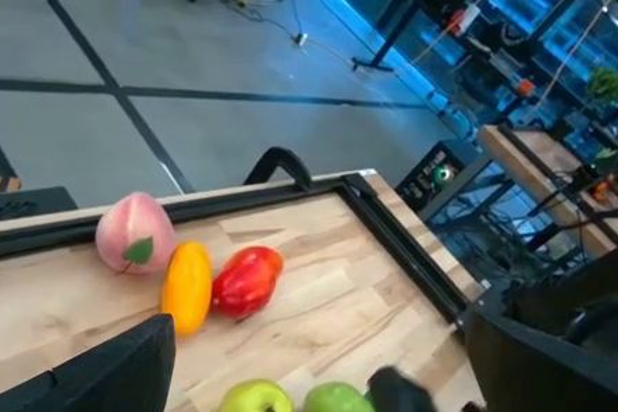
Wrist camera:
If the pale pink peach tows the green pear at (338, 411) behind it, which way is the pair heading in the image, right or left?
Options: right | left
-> left
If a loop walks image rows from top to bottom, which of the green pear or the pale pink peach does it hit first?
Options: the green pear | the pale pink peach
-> the pale pink peach
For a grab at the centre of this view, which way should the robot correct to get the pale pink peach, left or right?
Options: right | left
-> left
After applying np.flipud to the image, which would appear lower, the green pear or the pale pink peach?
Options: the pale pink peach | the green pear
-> the pale pink peach
